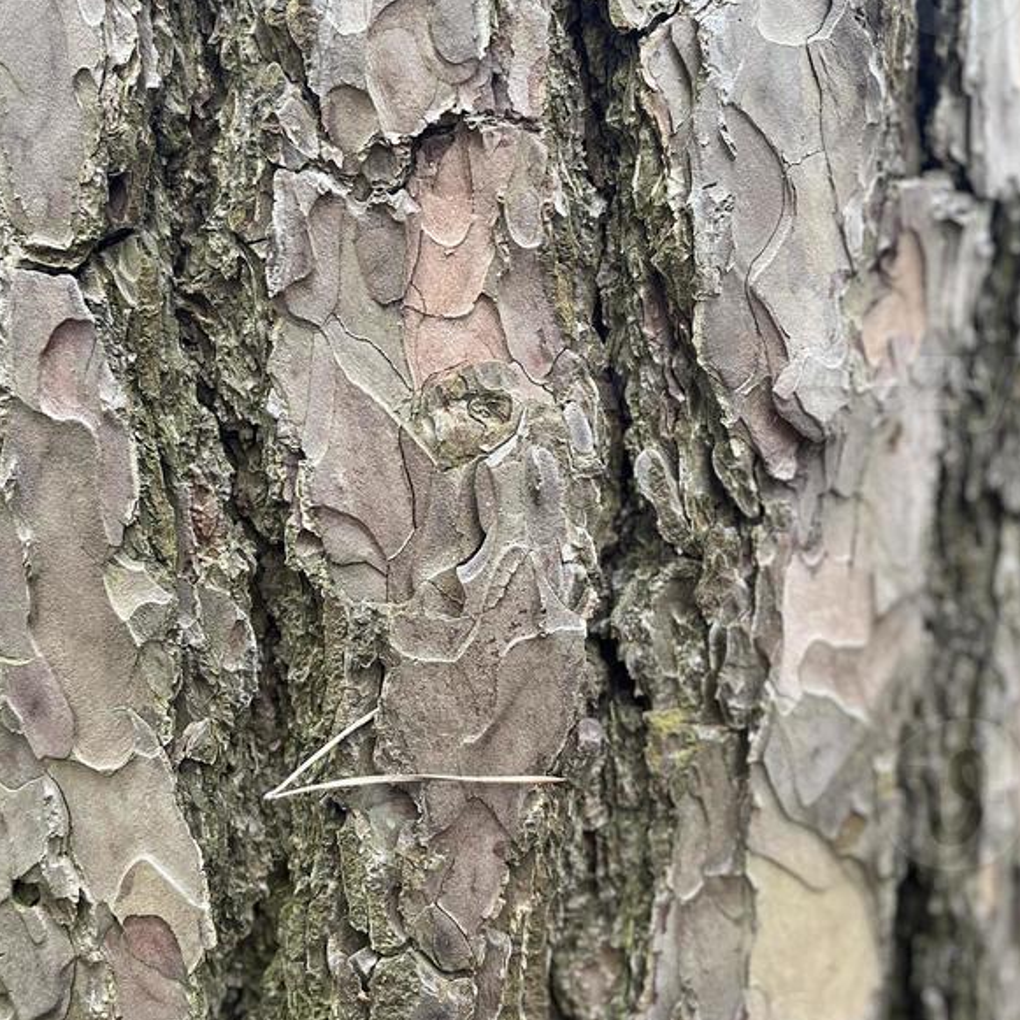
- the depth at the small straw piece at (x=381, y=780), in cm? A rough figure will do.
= 36
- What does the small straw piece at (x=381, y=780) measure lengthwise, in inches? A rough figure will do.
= 2
